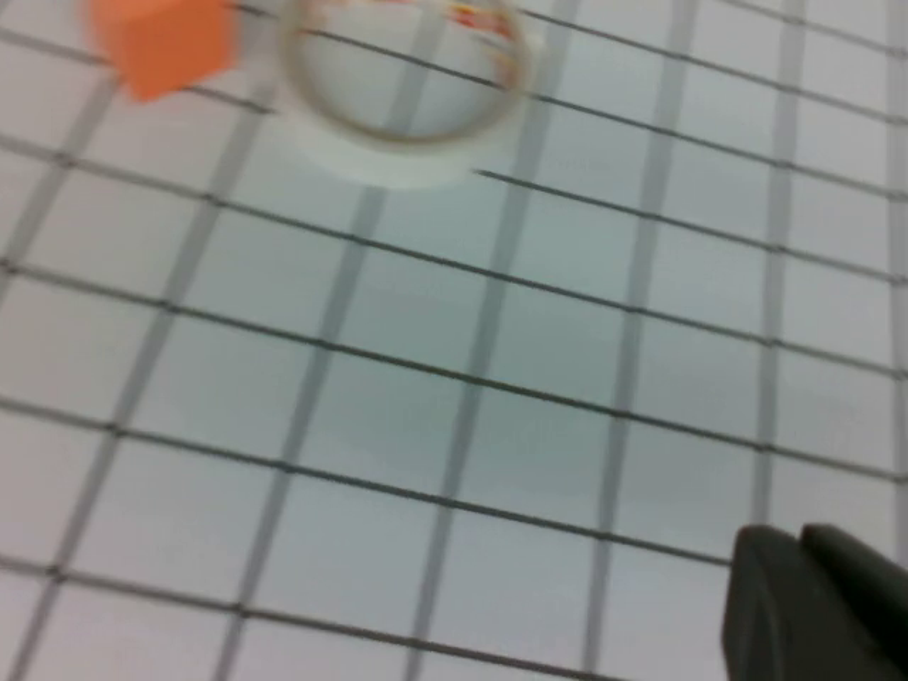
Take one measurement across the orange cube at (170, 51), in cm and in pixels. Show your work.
True size: about 4.4 cm
Edge pixels: (101, 51), (234, 51)
Apparent size = 234 - 101 = 133 px
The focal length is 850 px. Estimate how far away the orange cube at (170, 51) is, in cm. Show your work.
Distance = focal length * true size / apparent size = 850 * 4.4 / 133 = 28.1 cm
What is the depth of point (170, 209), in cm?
27.6
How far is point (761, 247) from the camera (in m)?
0.32
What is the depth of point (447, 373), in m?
0.27
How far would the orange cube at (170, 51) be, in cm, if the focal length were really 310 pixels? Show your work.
Distance = focal length * true size / apparent size = 310 * 4.4 / 133 = 10.3 cm
